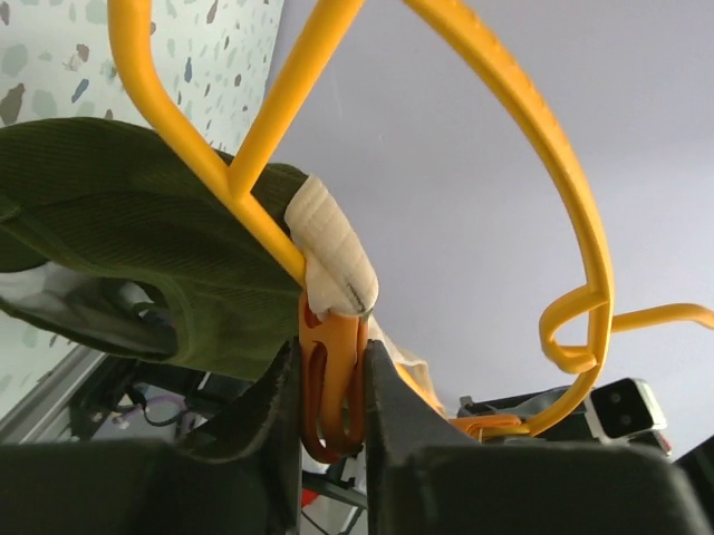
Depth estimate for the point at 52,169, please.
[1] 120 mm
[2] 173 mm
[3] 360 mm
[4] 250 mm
[1] 120 mm
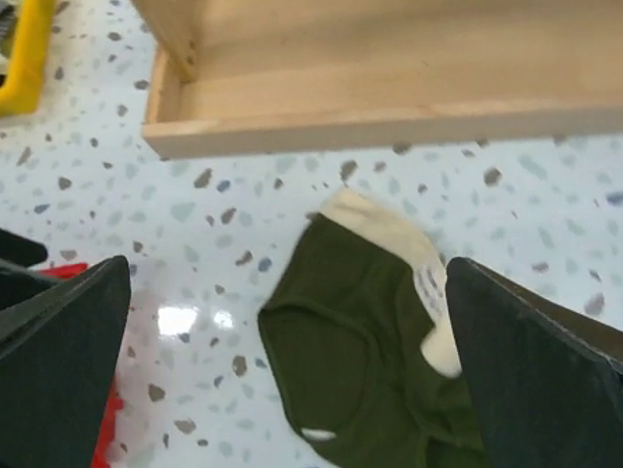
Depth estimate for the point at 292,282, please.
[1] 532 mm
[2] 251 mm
[1] 532 mm
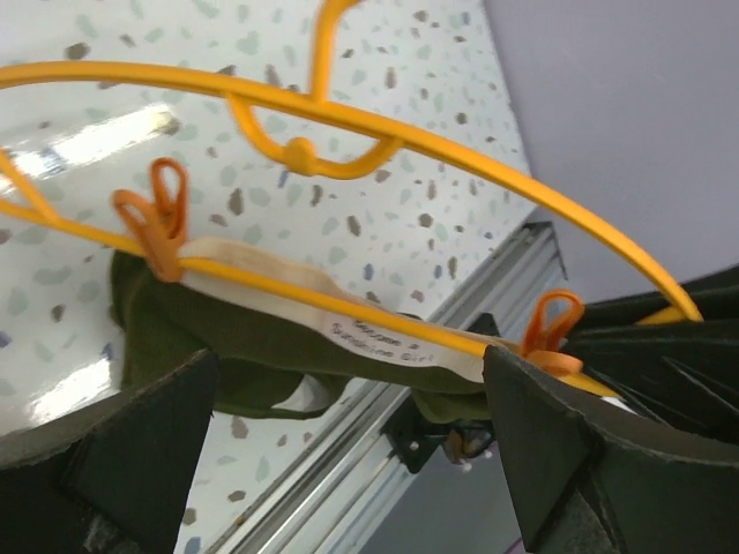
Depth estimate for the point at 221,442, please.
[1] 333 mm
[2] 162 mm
[1] 333 mm
